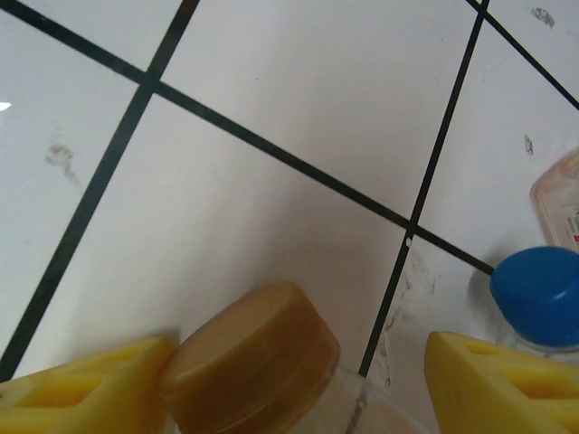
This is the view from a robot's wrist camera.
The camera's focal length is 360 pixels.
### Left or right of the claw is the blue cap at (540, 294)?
Right, that's it.

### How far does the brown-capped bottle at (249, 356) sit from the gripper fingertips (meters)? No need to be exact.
0.03 meters from the fingertips.

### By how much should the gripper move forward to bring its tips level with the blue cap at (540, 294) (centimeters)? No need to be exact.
Close to 2 centimeters.

